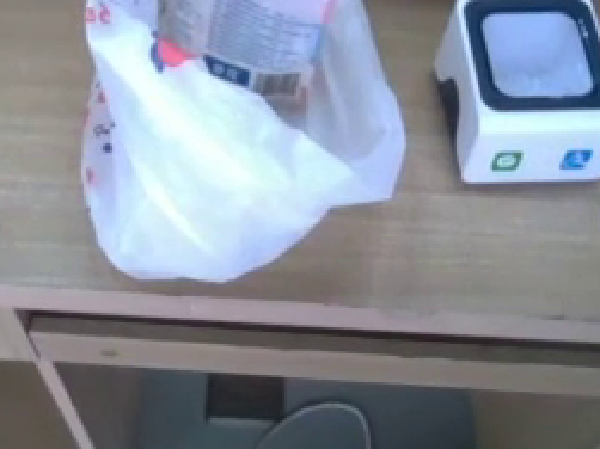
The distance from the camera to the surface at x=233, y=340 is 52.2 cm.
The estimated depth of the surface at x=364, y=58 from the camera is 49.0 cm.
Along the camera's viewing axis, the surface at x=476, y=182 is 50.9 cm out.
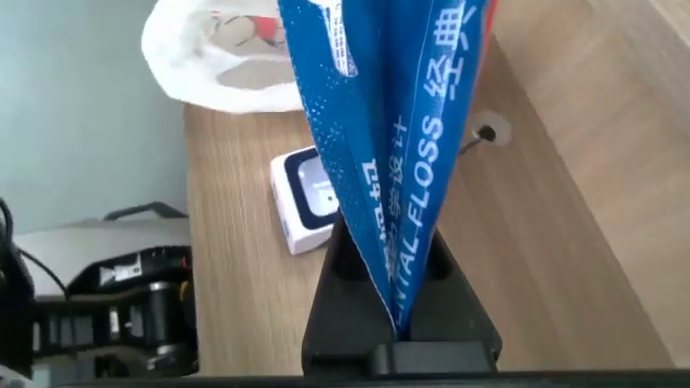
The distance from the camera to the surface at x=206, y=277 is 33.6 cm.
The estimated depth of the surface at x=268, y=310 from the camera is 32.9 cm.
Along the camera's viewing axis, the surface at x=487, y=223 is 39.9 cm out.
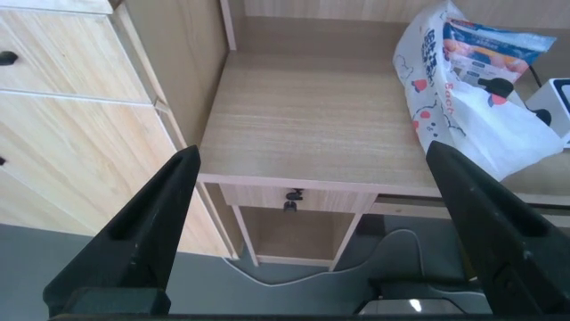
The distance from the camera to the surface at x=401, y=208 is 54.1 cm.
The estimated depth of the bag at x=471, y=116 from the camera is 38.4 cm.
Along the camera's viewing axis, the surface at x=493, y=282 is 8.8 cm out.
